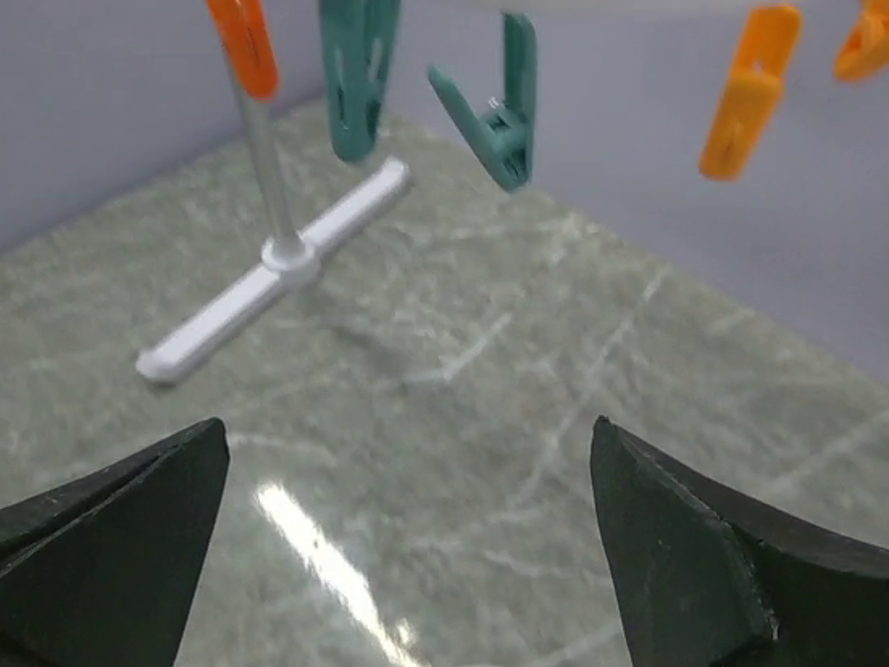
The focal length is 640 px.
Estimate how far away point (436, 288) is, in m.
0.645
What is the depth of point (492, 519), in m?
0.488
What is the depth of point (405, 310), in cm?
62.7
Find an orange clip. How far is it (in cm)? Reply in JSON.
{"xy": [754, 88], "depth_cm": 18.5}
